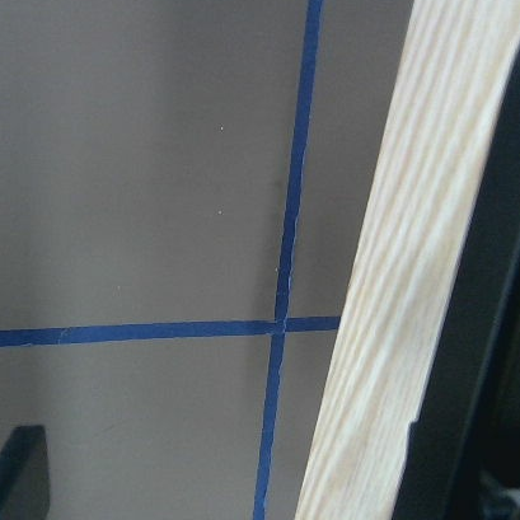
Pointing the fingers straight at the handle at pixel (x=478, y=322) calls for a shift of 42 mm right and 44 mm up.
